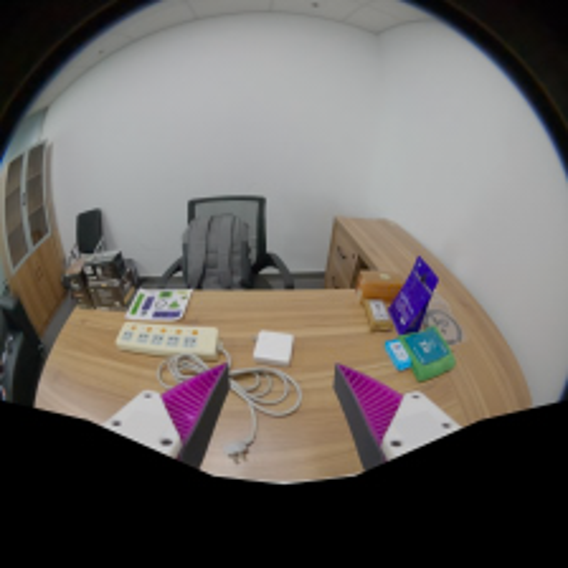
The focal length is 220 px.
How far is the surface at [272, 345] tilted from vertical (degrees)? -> 89°
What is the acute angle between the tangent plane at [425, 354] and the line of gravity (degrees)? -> 88°
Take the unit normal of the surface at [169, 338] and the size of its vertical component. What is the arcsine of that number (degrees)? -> 89°
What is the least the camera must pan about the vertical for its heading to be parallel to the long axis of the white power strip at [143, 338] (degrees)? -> 83°
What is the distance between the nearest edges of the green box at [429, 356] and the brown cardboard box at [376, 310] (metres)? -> 0.053 metres
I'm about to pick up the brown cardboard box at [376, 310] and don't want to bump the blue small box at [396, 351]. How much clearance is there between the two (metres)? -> 0.049 metres
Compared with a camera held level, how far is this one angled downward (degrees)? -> 36°
